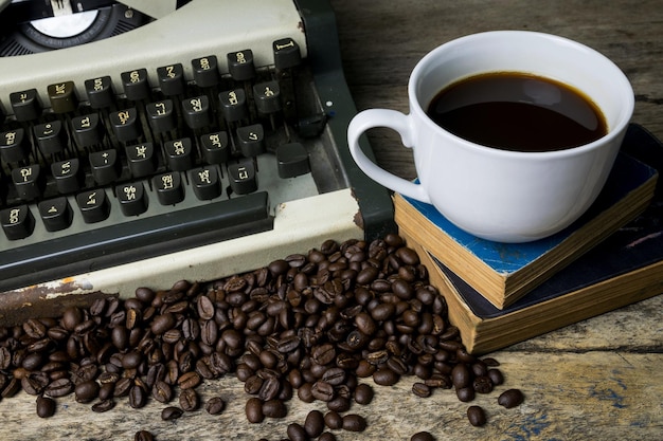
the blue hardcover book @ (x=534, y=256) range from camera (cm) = 59.6
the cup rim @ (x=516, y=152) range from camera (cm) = 54.2
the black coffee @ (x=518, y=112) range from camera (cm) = 59.2
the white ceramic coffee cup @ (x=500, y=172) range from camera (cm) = 55.1
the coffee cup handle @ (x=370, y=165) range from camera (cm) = 60.5
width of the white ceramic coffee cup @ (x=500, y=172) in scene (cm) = 13.0
